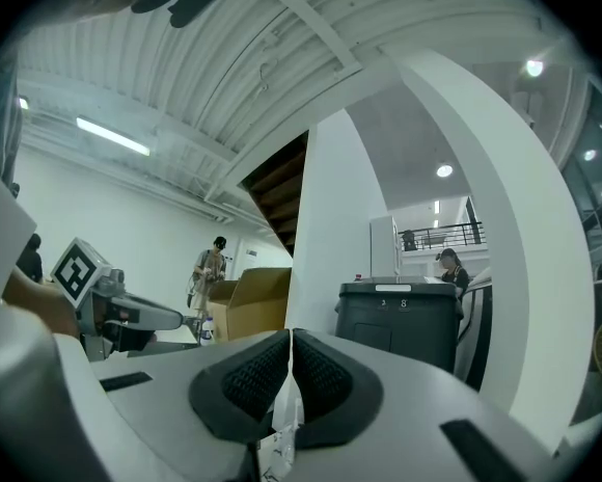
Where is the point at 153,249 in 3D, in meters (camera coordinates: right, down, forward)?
(-2.633, 0.127, 2.137)

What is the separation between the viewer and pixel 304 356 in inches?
3.24

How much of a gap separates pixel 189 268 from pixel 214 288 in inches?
86.25

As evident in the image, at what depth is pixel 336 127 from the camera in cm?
160.7

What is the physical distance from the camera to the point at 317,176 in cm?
104.5

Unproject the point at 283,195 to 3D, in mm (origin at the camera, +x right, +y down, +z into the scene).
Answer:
(-242, -648, 2190)

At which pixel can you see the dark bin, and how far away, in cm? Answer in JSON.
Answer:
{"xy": [402, 323], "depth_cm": 49.8}

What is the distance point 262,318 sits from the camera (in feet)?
2.748

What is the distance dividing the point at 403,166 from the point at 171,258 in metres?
6.373

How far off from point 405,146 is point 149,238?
6.241 metres

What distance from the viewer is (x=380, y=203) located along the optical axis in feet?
8.786

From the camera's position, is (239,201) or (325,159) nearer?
(325,159)

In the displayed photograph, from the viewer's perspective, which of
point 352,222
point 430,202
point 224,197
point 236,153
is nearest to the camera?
point 352,222

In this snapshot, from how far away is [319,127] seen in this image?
4.043 ft

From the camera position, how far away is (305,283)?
0.805m

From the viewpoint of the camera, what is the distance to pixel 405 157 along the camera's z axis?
3.825m

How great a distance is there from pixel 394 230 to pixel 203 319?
2114 mm

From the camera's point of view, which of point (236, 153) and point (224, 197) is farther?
point (224, 197)
